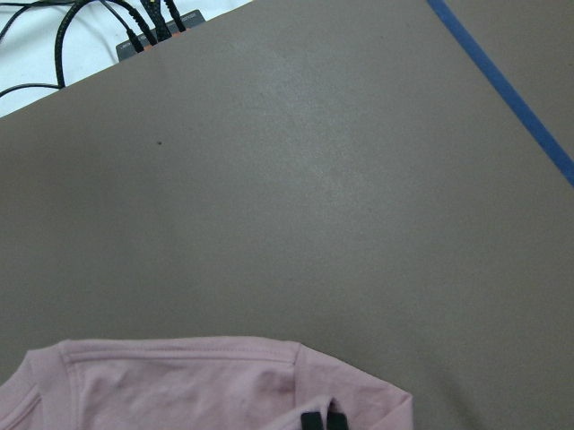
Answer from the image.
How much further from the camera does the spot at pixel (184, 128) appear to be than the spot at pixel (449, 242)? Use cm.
4.3 cm
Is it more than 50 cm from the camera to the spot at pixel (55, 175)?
No
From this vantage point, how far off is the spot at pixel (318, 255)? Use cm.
24.2 cm
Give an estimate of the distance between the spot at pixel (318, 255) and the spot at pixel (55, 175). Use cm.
18.5 cm
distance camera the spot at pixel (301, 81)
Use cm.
28.4 cm
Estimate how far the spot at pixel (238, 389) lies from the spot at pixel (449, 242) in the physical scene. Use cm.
14.3 cm
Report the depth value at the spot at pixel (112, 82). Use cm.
29.9 cm
